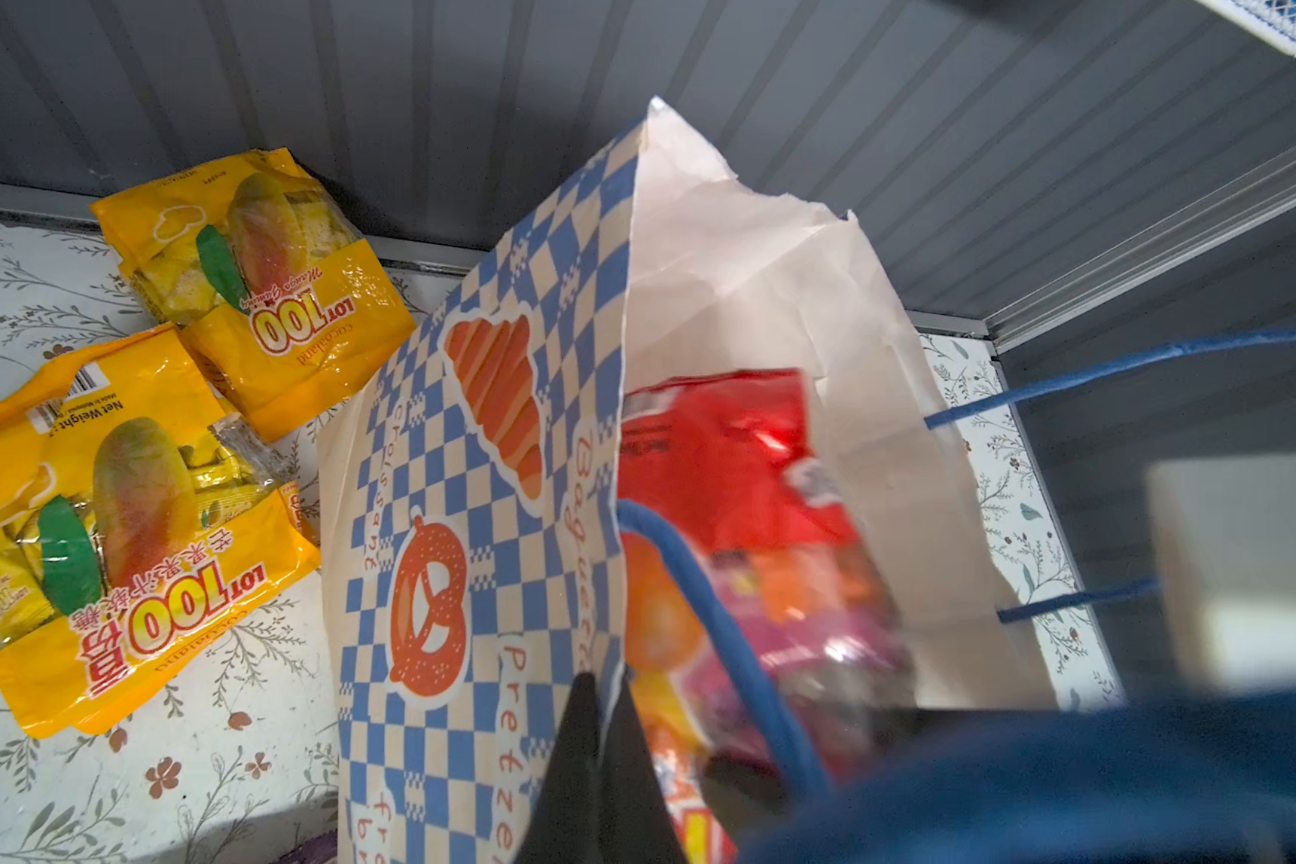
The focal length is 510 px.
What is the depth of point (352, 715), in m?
0.190
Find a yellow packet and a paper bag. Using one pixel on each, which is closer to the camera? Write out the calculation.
Yellow packet: pixel (96, 560), depth ≈ 25.5 cm
Paper bag: pixel (473, 673), depth ≈ 13.7 cm
Depths: 13.7 < 25.5
Closer: paper bag
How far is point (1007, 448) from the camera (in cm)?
60.0
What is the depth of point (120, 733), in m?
0.281
